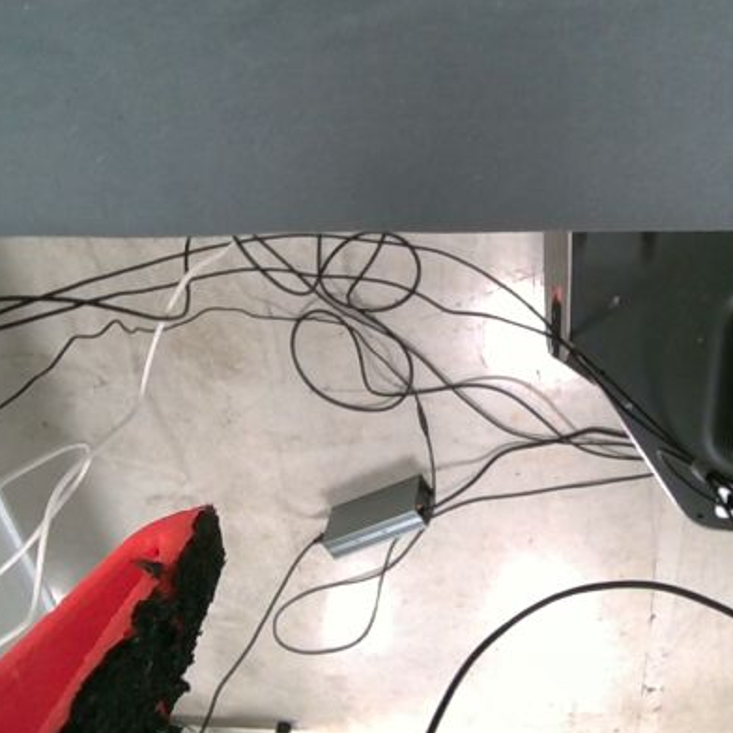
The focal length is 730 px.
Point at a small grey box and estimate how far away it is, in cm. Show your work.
Location: (397, 511)
Edges: (324, 537), (431, 497)
Size in pixels = √((431 - 324)² + (537 - 497)²) = 114 px
Physical size ≈ 22.8 cm
Depth = focal length · physical size / size in pixels = 730 · 22.8 / 114 = 146.0 cm
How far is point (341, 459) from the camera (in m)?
1.463
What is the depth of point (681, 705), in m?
1.801
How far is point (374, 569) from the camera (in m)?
1.619
